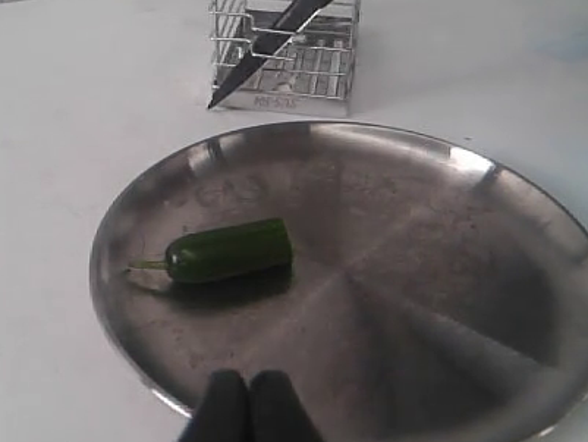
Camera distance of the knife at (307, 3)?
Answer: about 47.6 cm
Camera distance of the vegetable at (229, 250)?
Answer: about 35.5 cm
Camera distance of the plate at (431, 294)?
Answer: about 36.6 cm
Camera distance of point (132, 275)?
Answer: about 36.0 cm
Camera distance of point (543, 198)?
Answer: about 42.3 cm
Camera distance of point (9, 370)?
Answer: about 31.2 cm
